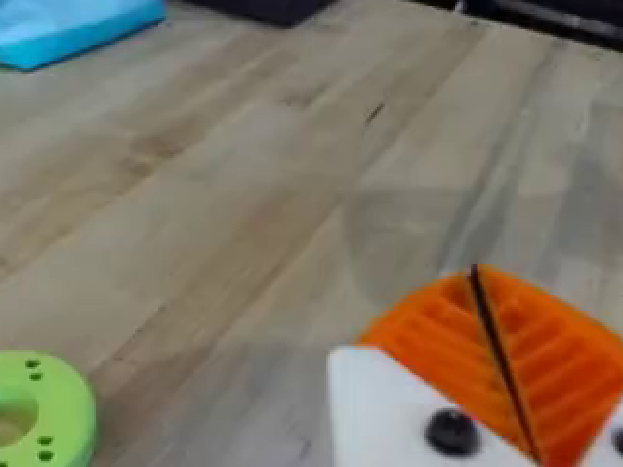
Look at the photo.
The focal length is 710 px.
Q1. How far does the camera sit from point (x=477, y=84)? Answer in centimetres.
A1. 74 centimetres.

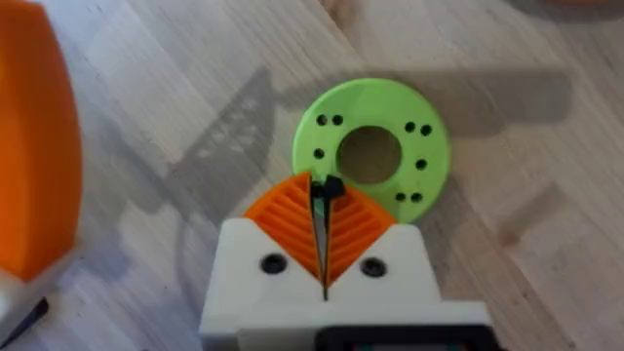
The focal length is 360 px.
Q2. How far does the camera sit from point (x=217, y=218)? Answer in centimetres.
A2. 24 centimetres.

